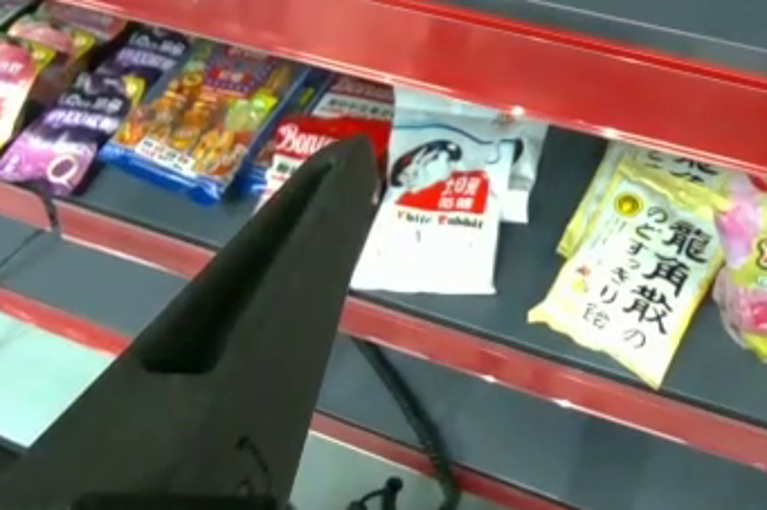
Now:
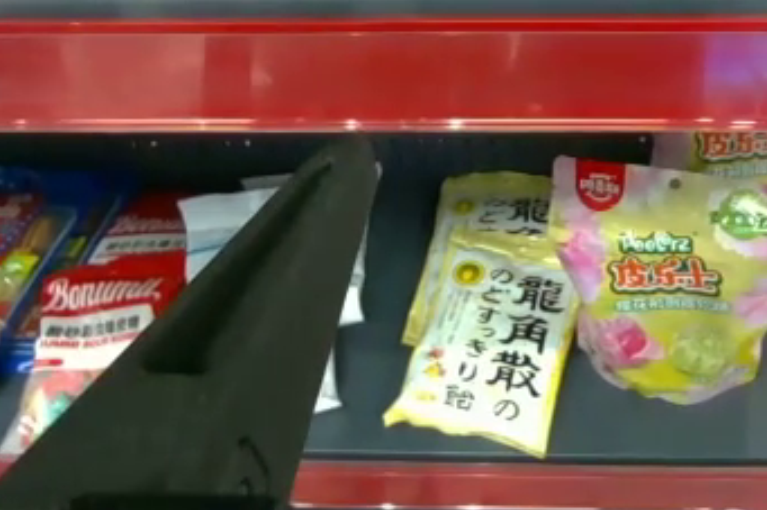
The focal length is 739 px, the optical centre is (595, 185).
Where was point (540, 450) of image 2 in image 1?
[656, 381]
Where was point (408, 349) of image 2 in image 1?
[561, 259]
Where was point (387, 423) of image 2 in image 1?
[530, 320]
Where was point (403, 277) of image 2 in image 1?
[569, 191]
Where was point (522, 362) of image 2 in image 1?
[658, 300]
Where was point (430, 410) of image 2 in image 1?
[569, 319]
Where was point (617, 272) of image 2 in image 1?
[766, 250]
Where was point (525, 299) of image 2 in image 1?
[673, 242]
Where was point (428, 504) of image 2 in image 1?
[550, 394]
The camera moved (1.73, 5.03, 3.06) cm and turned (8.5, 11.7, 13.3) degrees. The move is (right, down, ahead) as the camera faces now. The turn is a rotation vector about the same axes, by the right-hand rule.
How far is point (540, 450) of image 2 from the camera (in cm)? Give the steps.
Match in image 1: (656, 381)
Lens distortion: small
Corrected for the turn = (656, 381) rotated by (-8.5, -11.7, -13.3) degrees = (564, 500)
Parallax in y = 500 − 450 = 50 px
Pixels from centre = 500 − 185 = 315 px
Depth = (focal length × move down − pixels from centre × move ahead) / parallax = (739 × 5.03 − 315 × 3.06) / 50 = (3717.17 − 963.9) / 50 = 2753.27 / 50 = 55.1 cm
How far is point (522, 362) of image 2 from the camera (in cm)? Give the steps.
Match in image 1: (658, 300)
Lens distortion: small
Corrected for the turn = (658, 300) rotated by (-8.5, -11.7, -13.3) degrees = (546, 414)
Parallax in y = 414 − 362 = 52 px
Pixels from centre = 414 − 185 = 229 px
Depth = (focal length × move down − pixels from centre × move ahead) / parallax = (739 × 5.03 − 229 × 3.06) / 52 = (3717.17 − 700.74) / 52 = 3016.43 / 52 = 58.0 cm
